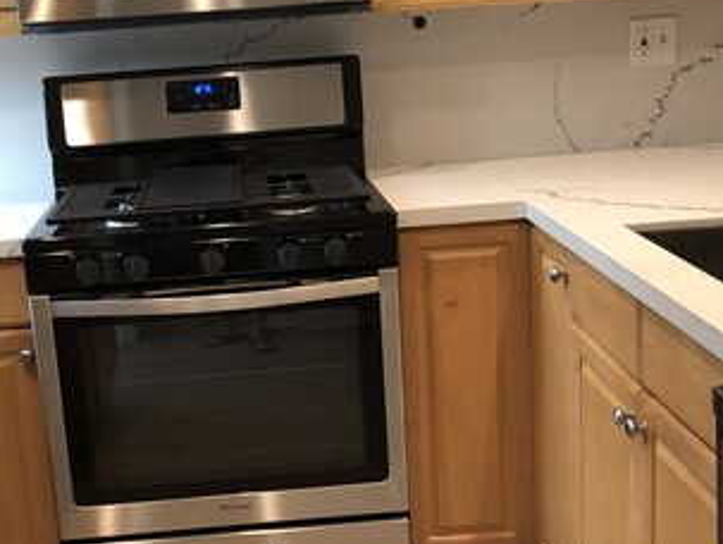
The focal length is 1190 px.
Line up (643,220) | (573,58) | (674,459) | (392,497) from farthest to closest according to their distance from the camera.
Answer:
1. (573,58)
2. (392,497)
3. (643,220)
4. (674,459)

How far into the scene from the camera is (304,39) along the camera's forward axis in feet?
9.51

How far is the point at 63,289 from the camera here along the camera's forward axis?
7.73 ft

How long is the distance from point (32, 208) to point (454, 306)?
989 millimetres

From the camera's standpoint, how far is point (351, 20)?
291 centimetres

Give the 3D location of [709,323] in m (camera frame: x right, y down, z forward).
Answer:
(0.43, 0.06, 1.49)

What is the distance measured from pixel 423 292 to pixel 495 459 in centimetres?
41

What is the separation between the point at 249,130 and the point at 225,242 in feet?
1.70

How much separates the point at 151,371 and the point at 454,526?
0.76 m

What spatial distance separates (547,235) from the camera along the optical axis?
236 cm

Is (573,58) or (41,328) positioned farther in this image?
(573,58)

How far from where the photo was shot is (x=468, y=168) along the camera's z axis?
2.91m

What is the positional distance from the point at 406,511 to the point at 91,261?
0.86 metres

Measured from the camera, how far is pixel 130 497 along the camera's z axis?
8.12 feet

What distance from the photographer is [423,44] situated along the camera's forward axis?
2951 mm

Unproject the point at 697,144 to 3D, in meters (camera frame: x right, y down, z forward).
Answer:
(0.84, -0.32, 3.06)

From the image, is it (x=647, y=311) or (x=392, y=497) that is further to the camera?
(x=392, y=497)

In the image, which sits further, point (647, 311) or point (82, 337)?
point (82, 337)

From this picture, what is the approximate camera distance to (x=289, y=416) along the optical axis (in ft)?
8.14

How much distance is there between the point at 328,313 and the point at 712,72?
49.6 inches

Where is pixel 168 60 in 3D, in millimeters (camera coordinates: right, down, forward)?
(-469, -510, 2874)

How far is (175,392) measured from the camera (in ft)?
7.98

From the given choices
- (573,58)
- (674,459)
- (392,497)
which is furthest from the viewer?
(573,58)
